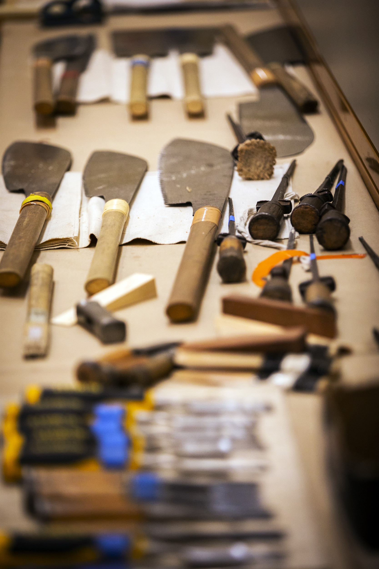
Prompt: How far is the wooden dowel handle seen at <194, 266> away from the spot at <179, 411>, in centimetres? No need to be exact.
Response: around 33 cm

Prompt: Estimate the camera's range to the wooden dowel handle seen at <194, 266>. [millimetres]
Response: around 1431 mm

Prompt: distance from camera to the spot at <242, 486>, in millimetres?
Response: around 1092 mm

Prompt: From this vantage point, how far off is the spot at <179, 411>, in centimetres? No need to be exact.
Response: around 118 cm

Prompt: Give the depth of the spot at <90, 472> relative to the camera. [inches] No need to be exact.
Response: around 43 in

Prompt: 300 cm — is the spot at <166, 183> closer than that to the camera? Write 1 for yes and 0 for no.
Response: 1

